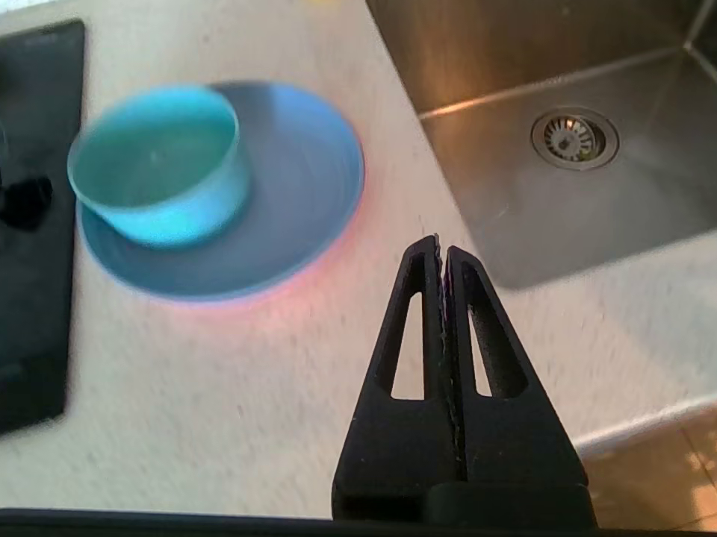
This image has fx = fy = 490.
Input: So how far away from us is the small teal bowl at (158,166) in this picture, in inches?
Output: 14.4 inches
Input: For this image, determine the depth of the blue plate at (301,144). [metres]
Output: 0.386 metres
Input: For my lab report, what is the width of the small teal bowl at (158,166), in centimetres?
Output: 10.9 centimetres
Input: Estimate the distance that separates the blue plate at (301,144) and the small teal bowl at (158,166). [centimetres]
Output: 10.9 centimetres
